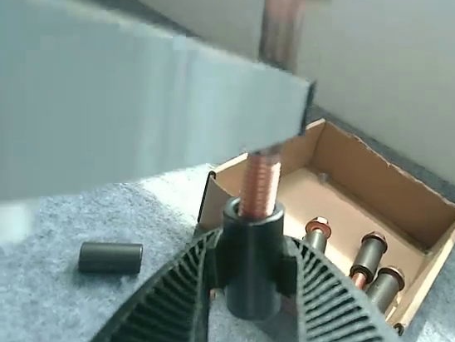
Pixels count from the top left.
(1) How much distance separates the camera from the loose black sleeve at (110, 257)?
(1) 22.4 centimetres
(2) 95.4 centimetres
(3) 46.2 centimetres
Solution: 1
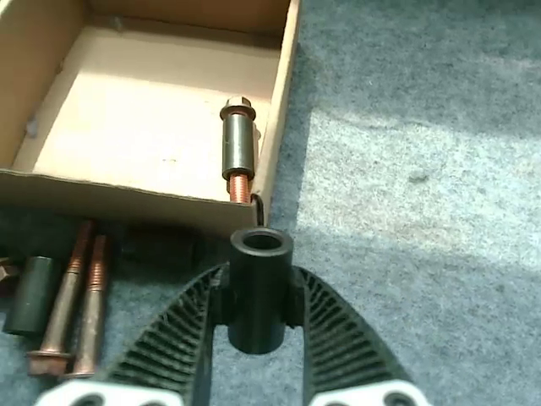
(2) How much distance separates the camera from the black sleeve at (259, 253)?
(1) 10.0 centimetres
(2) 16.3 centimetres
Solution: 1
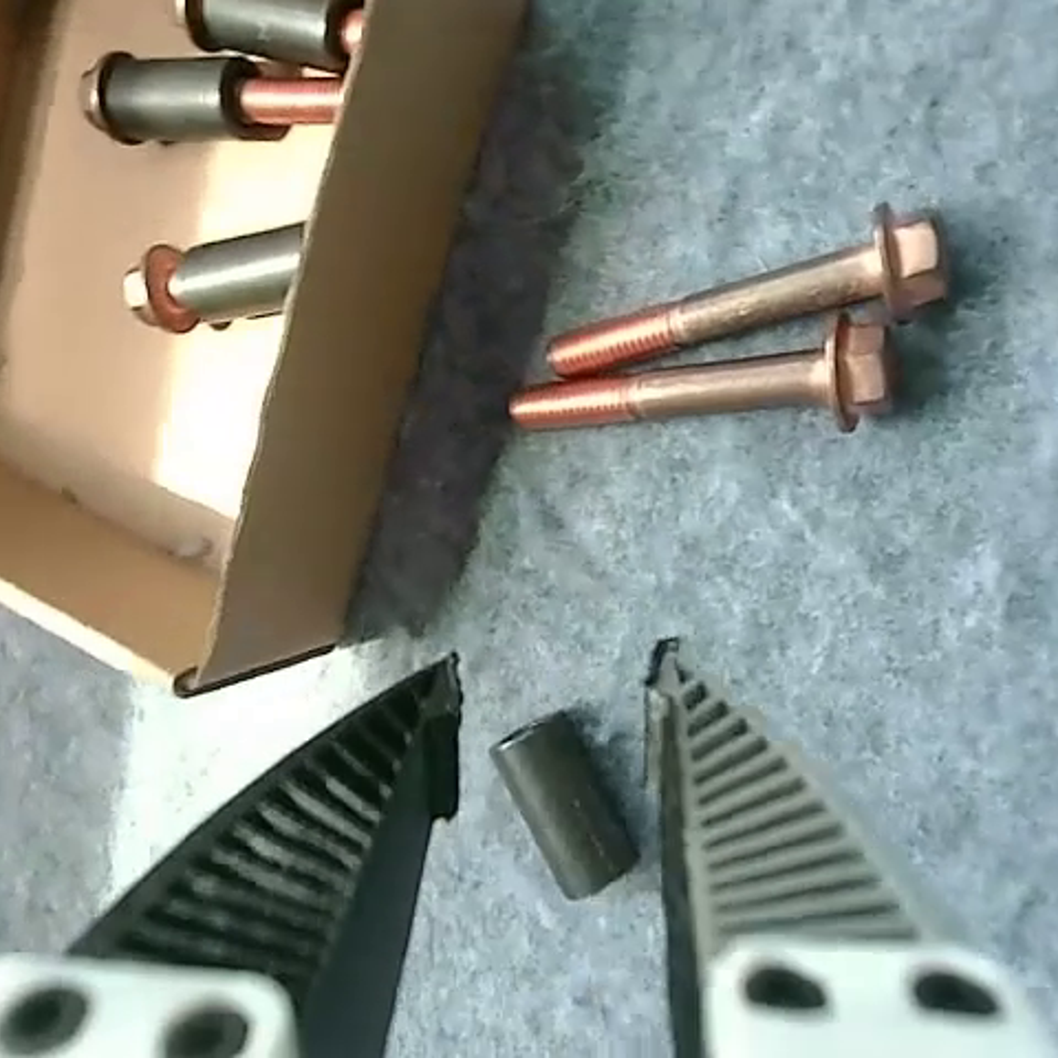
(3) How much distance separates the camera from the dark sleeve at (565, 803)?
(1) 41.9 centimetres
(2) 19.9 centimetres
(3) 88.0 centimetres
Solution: 2
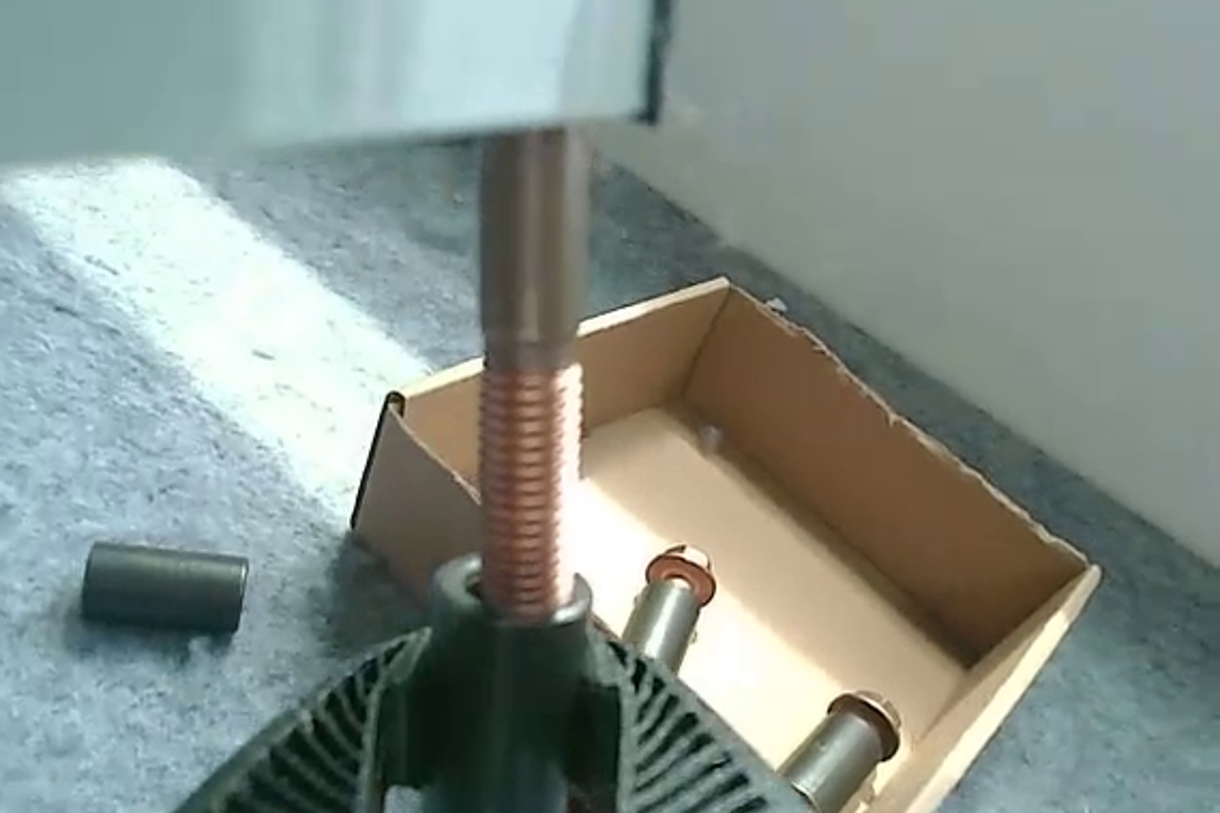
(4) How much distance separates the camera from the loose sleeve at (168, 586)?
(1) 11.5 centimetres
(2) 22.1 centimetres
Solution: 2
